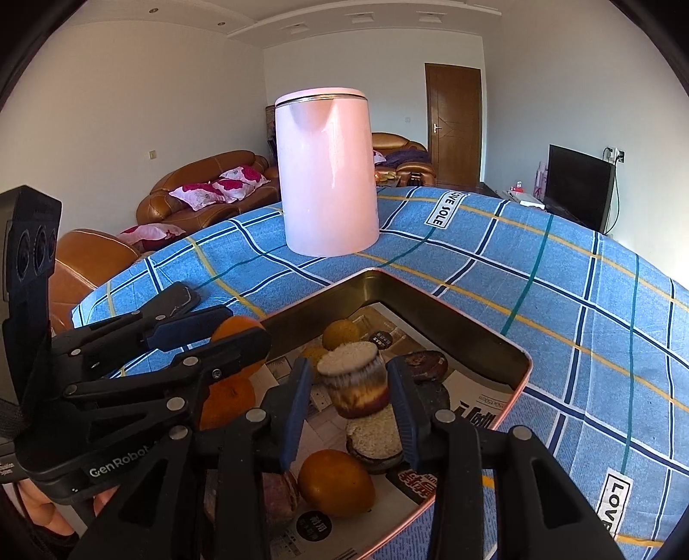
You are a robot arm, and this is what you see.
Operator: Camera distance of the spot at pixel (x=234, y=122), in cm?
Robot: Maybe 286.7 centimeters.
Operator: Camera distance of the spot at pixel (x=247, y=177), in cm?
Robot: Maybe 250.3 centimeters.
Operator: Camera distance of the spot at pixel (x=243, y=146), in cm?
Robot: Maybe 316.8 centimeters.
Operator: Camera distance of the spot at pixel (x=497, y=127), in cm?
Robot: Maybe 266.4 centimeters.
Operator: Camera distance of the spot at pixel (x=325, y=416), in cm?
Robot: Maybe 15.9 centimeters.
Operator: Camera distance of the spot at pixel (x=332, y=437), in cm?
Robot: Maybe 14.7 centimeters.
